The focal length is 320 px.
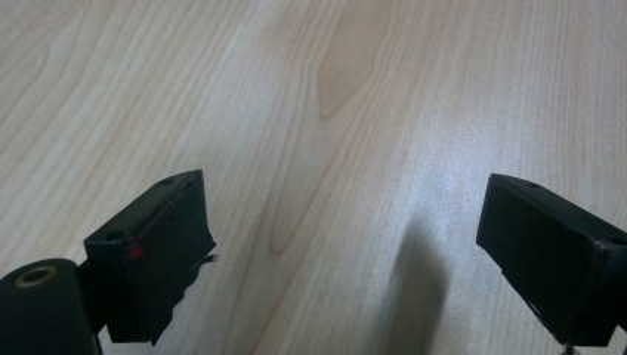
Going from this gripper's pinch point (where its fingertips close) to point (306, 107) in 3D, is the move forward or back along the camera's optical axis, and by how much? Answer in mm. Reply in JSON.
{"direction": "forward", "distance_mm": 23}

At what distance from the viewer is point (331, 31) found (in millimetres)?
151

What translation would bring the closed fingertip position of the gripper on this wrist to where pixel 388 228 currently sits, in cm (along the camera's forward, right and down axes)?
(0.6, 1.8, 1.1)

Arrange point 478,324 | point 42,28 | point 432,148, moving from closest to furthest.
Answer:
point 478,324
point 432,148
point 42,28

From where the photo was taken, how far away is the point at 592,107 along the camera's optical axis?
13.8 cm

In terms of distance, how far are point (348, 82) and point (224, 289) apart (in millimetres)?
98

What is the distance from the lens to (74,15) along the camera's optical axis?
154mm

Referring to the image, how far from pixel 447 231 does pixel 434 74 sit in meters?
0.07

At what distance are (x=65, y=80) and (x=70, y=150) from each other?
0.04 meters

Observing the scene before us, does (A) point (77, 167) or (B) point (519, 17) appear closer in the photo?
(A) point (77, 167)

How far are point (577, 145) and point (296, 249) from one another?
0.401 ft

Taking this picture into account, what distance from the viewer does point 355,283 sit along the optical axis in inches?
4.44

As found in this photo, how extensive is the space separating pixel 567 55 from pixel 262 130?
0.471 ft

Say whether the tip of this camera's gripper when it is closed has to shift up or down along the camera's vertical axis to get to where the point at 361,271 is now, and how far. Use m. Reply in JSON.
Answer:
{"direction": "down", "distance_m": 0.026}

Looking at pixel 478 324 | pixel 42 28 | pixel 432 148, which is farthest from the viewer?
pixel 42 28

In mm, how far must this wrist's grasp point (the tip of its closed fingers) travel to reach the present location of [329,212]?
10

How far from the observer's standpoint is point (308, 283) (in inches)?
4.43

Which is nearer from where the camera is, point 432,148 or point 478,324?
point 478,324

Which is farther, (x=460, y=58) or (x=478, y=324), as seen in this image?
(x=460, y=58)

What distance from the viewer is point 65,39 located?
149 millimetres

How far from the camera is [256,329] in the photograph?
0.11 metres

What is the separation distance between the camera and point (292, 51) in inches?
5.77

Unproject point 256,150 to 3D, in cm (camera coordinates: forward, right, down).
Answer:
(13.0, -2.3, -1.1)

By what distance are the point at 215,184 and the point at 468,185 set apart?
0.10m

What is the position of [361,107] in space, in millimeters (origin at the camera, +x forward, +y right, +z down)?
(137, 20, -30)

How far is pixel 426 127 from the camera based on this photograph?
5.26 inches

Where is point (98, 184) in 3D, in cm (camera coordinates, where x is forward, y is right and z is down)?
(12.5, -8.4, 0.2)
